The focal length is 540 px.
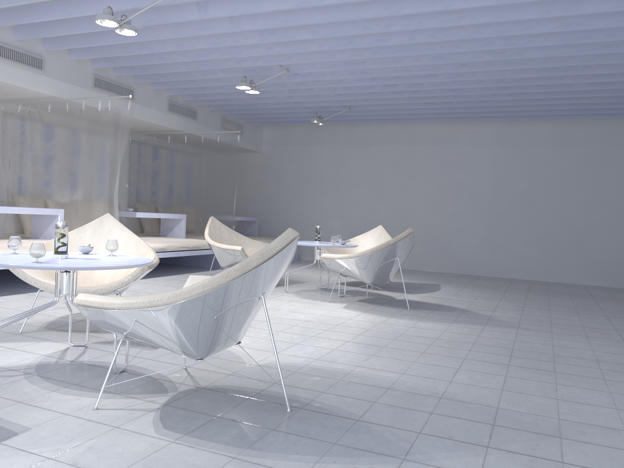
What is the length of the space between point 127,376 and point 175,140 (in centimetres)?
603

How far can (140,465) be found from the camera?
5.56 ft

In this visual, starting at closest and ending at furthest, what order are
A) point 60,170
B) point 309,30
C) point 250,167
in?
point 309,30, point 60,170, point 250,167

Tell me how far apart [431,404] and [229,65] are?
4813 millimetres

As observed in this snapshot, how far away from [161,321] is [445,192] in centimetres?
769

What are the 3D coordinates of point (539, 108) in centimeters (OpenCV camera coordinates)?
(313, -173, 744)

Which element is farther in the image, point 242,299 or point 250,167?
point 250,167

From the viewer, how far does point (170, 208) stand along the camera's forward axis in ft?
26.7

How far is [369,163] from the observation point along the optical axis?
9.60 metres

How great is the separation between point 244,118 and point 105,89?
3310mm

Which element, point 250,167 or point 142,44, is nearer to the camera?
point 142,44

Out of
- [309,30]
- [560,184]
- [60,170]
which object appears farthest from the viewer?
[560,184]

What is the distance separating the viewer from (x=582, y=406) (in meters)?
2.50

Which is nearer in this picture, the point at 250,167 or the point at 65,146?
the point at 65,146

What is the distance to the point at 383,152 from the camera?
374 inches

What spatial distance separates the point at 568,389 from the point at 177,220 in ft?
20.5

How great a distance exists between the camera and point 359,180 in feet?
31.7

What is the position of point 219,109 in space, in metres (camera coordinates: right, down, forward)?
(-1.48, -1.99, 8.65)

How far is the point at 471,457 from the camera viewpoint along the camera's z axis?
6.19 feet

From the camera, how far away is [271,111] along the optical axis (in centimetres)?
868

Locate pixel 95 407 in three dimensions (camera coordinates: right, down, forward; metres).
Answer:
(-0.86, 0.69, 2.14)

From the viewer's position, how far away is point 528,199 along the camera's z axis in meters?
8.57

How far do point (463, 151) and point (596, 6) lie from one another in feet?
16.2
